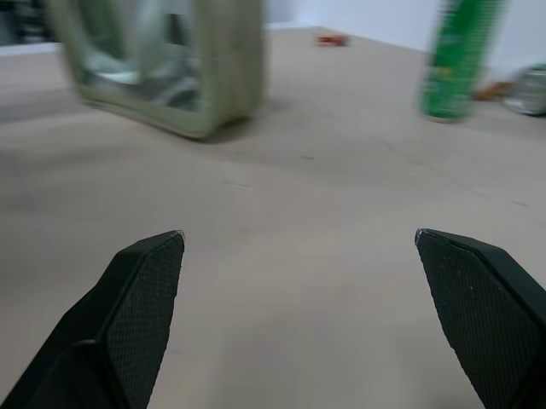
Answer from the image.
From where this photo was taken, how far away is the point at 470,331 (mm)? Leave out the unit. 75
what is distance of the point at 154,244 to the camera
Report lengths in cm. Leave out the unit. 8.2
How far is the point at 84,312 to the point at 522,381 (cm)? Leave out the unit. 7.9
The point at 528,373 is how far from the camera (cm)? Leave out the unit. 6.0
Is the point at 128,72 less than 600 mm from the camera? Yes
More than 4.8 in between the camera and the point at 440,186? Yes
